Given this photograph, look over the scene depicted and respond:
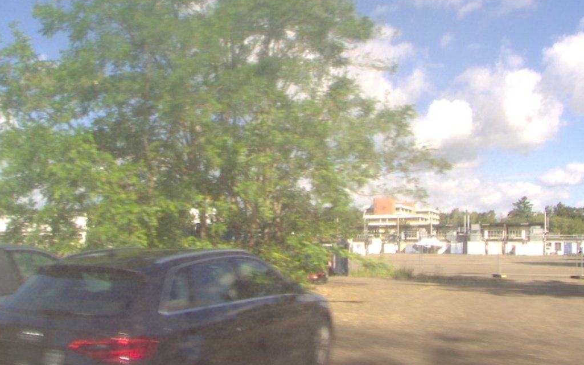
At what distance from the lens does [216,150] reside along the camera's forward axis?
9.31m

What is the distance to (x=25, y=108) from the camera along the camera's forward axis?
960 cm

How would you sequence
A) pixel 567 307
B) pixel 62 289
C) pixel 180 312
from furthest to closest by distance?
pixel 567 307 → pixel 62 289 → pixel 180 312

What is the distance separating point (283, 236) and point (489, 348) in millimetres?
9634

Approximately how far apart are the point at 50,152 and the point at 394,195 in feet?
27.6

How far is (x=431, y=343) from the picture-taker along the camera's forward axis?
305 inches

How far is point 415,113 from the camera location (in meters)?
11.4

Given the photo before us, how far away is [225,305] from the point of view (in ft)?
14.4

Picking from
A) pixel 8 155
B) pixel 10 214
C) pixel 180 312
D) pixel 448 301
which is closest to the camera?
pixel 180 312

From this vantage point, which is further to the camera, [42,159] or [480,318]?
[480,318]

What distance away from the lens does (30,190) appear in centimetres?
1034

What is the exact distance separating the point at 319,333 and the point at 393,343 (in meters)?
2.18

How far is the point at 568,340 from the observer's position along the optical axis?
27.2ft

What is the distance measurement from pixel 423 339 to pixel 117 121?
7.09m

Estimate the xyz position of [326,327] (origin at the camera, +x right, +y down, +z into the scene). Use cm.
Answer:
(38, 155, 619)

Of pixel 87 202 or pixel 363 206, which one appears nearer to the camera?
pixel 87 202

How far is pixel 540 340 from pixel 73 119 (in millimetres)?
7994

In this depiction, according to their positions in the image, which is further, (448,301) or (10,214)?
(448,301)

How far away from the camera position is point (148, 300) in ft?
12.0

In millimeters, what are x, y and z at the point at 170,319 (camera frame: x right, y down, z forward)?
(-846, 911, 3764)

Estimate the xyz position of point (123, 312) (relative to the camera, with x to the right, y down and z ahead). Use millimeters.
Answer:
(-1122, 828, 3562)

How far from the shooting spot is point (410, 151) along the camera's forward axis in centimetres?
1538

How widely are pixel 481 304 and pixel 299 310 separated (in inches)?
305
